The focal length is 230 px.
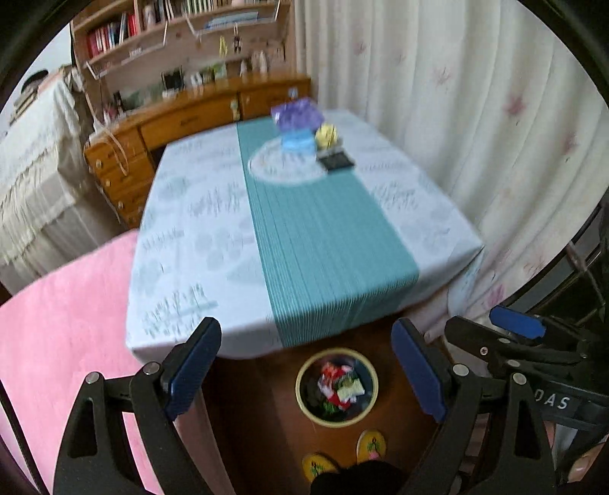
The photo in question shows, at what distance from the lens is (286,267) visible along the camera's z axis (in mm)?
345

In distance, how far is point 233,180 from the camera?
47.6cm

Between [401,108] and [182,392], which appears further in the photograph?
[401,108]

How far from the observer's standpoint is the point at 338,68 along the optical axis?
0.680 m

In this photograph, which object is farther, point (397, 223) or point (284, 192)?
point (284, 192)

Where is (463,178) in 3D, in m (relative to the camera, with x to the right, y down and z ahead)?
(0.356, -0.176, 0.413)

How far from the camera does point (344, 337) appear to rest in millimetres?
914

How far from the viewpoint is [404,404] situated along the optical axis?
73.2 cm

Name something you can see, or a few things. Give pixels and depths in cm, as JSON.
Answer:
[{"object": "bin", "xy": [337, 385], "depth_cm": 69.1}]

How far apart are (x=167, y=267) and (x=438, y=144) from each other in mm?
629

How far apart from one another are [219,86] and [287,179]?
0.900m

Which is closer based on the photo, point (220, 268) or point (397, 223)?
point (220, 268)

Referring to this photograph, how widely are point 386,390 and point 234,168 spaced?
918mm

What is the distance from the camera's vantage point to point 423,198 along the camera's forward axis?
0.434 meters

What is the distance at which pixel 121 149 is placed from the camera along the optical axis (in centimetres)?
77.7

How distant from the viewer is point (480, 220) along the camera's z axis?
1.263 ft

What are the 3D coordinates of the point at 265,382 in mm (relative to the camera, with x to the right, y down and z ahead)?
(-149, 486, 818)

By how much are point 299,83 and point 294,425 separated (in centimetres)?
145.4
